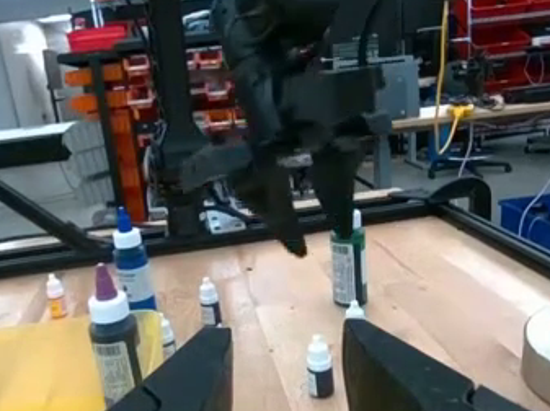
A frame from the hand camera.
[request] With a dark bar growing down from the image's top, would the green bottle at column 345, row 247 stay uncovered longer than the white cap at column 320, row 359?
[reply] No
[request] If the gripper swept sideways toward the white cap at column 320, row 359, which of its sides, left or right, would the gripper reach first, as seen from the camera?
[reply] Left
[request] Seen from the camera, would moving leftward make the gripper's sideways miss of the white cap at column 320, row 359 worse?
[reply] Yes
